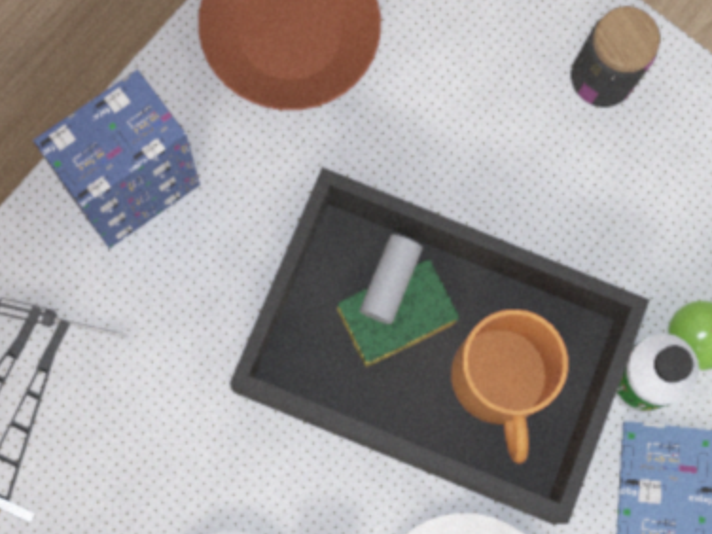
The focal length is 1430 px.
- Please tell me the depth of the jar @ (616,55) as seen from the camera.
Options: 238 cm | 121 cm | 926 cm | 469 cm
- 121 cm
- I'm wondering how far the jar @ (616,55) is from the mug @ (510,372).
Options: 137 cm | 297 cm | 63 cm | 29 cm
- 29 cm
- What is the depth value of the mug @ (510,372)?
Options: 67 cm | 126 cm | 19 cm | 35 cm
- 126 cm
- Estimate the true distance between the point at (127,195) and the point at (421,146).
Options: 16 cm | 5 cm | 9 cm | 29 cm
- 29 cm
- Please determine how far apart the point at (430,10) and the point at (620,362) are.
Options: 12 cm | 38 cm | 21 cm
- 38 cm
- Find the depth of the point at (127,195).
Options: 117 cm | 72 cm | 190 cm
- 117 cm
- How far back from the lens is the point at (430,10)?
Options: 133 cm | 88 cm | 200 cm
- 133 cm
